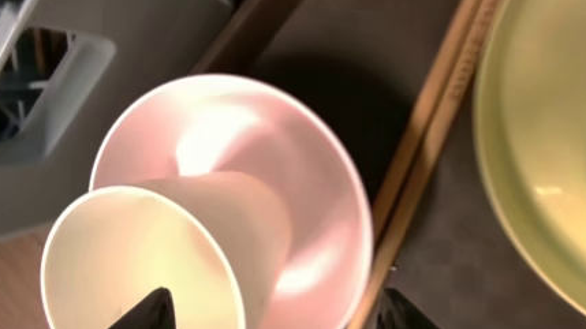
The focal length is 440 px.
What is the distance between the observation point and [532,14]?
163 millimetres

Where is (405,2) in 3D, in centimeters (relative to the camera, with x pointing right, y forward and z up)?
(4.6, 18.4, 6.7)

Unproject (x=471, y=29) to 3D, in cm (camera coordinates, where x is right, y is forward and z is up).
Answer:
(7.0, 17.6, 5.3)

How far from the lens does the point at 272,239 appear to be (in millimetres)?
163

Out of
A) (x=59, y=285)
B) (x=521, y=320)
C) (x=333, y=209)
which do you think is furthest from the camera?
(x=521, y=320)

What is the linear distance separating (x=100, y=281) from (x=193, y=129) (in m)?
0.07

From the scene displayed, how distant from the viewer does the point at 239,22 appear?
0.20 metres

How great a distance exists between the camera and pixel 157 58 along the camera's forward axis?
0.18 metres

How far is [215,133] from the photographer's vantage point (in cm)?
18.4

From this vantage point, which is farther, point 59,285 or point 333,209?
point 333,209

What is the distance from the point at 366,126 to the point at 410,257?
0.203ft

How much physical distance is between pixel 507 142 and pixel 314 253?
0.284ft

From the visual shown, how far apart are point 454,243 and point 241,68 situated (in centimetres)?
12.3

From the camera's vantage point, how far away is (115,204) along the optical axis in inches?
5.56

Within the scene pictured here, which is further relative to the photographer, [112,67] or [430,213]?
[430,213]

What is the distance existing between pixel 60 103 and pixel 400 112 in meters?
0.14

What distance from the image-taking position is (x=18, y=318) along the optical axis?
273 millimetres

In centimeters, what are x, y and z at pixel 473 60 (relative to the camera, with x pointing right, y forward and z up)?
(7.1, 17.8, 4.1)

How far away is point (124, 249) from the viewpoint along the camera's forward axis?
154mm

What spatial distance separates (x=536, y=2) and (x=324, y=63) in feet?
0.27

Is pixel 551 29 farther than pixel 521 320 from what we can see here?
No

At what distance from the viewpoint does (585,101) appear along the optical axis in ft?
0.55

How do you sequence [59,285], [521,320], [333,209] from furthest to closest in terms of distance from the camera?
[521,320]
[333,209]
[59,285]
